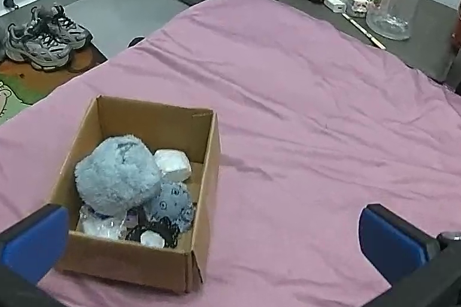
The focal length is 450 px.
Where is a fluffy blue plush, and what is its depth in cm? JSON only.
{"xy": [118, 176], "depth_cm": 44.8}
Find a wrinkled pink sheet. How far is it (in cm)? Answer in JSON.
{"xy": [327, 127], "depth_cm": 67.5}
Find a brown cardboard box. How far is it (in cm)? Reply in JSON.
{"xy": [161, 125], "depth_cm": 56.1}
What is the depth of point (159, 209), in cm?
50.9
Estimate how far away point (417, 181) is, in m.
0.60
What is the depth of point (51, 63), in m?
1.39
